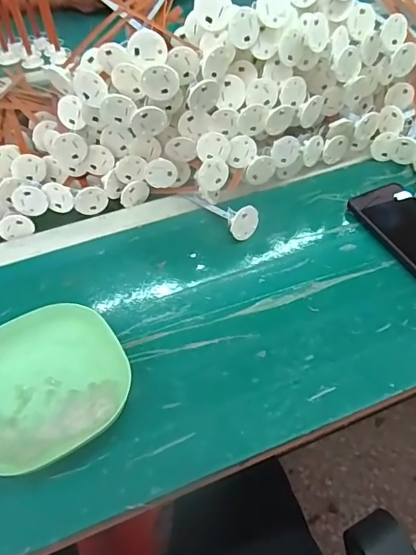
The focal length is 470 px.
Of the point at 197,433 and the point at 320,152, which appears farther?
the point at 320,152

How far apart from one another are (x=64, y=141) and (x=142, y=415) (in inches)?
12.71

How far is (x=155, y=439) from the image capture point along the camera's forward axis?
394mm

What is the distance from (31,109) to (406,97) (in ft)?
1.736

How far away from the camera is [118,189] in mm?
579

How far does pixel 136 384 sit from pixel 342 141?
1.332ft

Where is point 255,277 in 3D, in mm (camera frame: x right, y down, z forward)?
(52, 0, 502)

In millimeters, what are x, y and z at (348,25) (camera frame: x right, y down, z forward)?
(174, -312, 571)

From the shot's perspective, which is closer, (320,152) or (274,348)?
(274,348)

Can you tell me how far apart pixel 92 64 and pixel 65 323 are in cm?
30.3

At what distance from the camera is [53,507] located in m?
0.362

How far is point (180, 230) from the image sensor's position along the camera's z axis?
548 millimetres

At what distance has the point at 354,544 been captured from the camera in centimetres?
49.0

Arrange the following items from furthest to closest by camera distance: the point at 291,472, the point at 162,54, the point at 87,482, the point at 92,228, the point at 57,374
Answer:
the point at 291,472, the point at 92,228, the point at 162,54, the point at 57,374, the point at 87,482

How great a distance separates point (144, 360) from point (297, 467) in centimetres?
78.0

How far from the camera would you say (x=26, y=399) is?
0.422 m

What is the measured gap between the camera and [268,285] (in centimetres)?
49.4

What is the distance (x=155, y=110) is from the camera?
500mm

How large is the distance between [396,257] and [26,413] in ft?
1.327

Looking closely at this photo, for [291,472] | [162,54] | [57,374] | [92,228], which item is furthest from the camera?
[291,472]

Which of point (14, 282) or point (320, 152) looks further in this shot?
point (320, 152)

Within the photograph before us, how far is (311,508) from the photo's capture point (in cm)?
104.3

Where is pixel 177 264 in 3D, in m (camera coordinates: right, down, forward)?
(-0.034, -0.014, 0.520)
